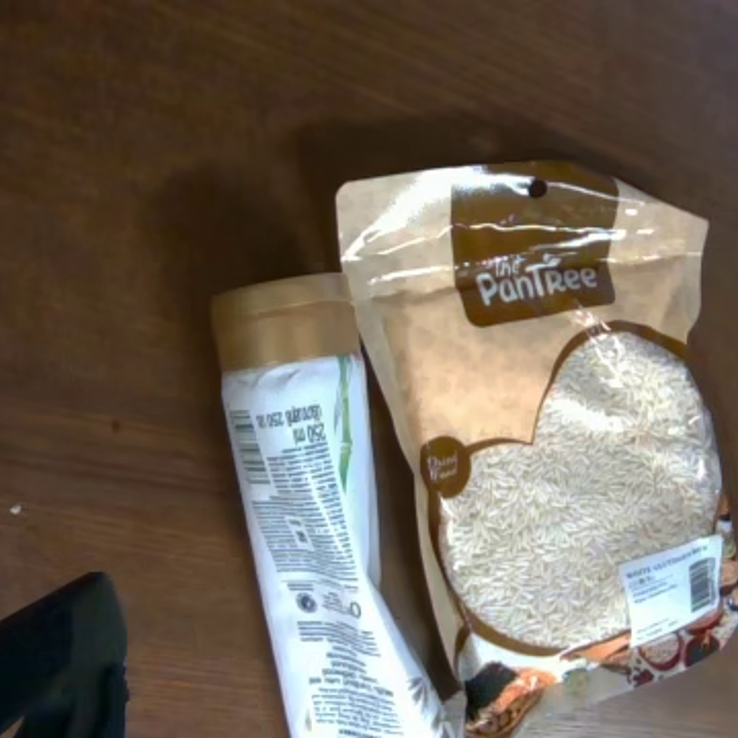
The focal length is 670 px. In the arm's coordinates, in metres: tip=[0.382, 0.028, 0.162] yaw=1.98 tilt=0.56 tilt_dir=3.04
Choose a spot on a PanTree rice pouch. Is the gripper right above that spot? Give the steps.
PanTree rice pouch: at (521, 265)
Spot straight below the gripper: (340, 484)
Gap right in the image ≈ 0.078 m
Gap up in the image ≈ 0.081 m
Image right, in the arm's axes = (cos(yaw), sin(yaw)) = (cos(1.98), sin(1.98)) = (-0.398, 0.917)
Image up, in the arm's axes = (-sin(yaw), cos(yaw)) = (-0.917, -0.398)
Move = gap right × image right + gap up × image up = 0.078 × (-0.398, 0.917) + 0.081 × (-0.917, -0.398) = (-0.105, 0.039) m
New position = tip + move = (0.382, 0.028) + (-0.105, 0.039) = (0.277, 0.067) m
Distance to move = √((-0.105)² + 0.039²) = 0.112 m
Lined up (within 0.02 m)? 0.112 ≥ 0.02, so no
